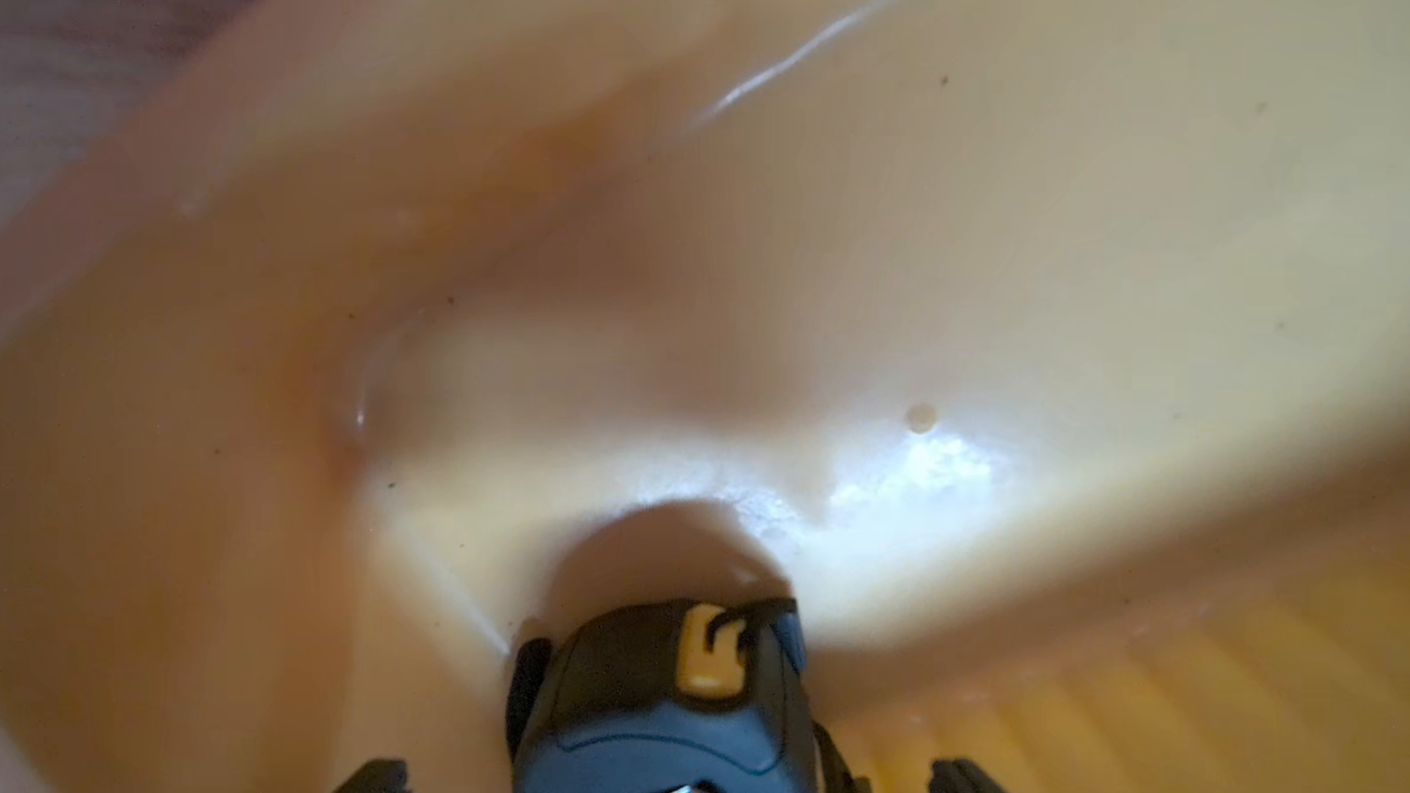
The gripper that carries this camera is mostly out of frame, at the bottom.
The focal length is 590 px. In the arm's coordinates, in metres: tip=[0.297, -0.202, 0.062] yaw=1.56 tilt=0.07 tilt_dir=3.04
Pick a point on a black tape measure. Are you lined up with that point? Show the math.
Black tape measure: pixel (659, 699)
Where the gripper would land: (656, 725)
Gap right in the picture ≈ 0.000 m
Gap up in the picture ≈ 0.003 m
Picture right, in the arm's axes = (cos(yaw), sin(yaw)) = (cos(1.56), sin(1.56)) = (0.011, 1.000)
Picture up, in the arm's axes = (-sin(yaw), cos(yaw)) = (-1.000, 0.011)
Move = gap right × picture right + gap up × picture up = 0.000 × (0.011, 1.000) + 0.003 × (-1.000, 0.011) = (-0.003, 0.000) m
Target = tip + move = (0.297, -0.202) + (-0.003, 0.000) = (0.294, -0.202) m
Length of the move = √((-0.003)² + 0.000²) = 0.003 m
Lined up (within 0.02 m)? 0.003 < 0.02, so yes
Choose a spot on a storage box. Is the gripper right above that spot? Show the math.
Storage box: pixel (1089, 306)
Where the gripper would land: (656, 725)
Gap right in the picture ≈ 0.078 m
Gap up in the picture ≈ 0.065 m
Picture right, in the arm's axes = (cos(yaw), sin(yaw)) = (cos(1.56), sin(1.56)) = (0.011, 1.000)
Picture up, in the arm's axes = (-sin(yaw), cos(yaw)) = (-1.000, 0.011)
Move = gap right × picture right + gap up × picture up = 0.078 × (0.011, 1.000) + 0.065 × (-1.000, 0.011) = (-0.064, 0.079) m
Target = tip + move = (0.297, -0.202) + (-0.064, 0.079) = (0.233, -0.123) m
Length of the move = √((-0.064)² + 0.079²) = 0.102 m
Lined up (within 0.02 m)? 0.102 ≥ 0.02, so no
